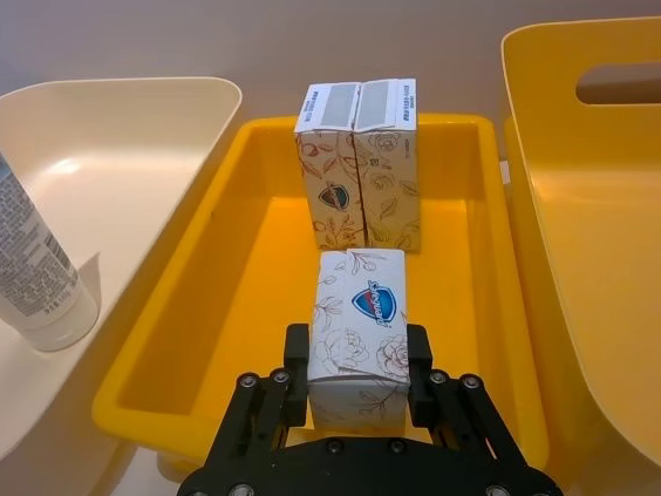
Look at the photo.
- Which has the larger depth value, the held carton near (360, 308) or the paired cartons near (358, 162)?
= paired cartons
